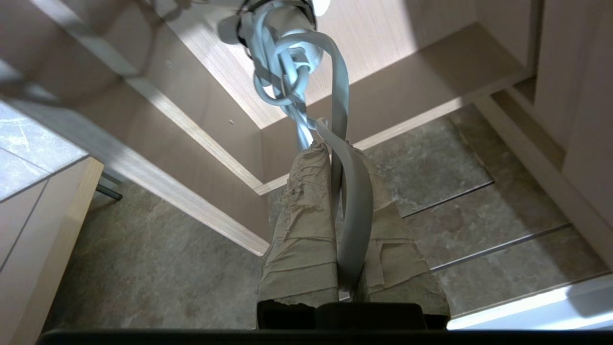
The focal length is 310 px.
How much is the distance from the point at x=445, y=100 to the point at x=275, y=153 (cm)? About 25.2 centimetres
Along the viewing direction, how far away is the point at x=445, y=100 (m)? About 0.396 metres
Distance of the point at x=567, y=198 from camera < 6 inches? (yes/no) No
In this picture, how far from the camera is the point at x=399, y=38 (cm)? About 45.1 centimetres
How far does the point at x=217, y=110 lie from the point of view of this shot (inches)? About 16.6 inches
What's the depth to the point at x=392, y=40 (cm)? About 45.3 centimetres
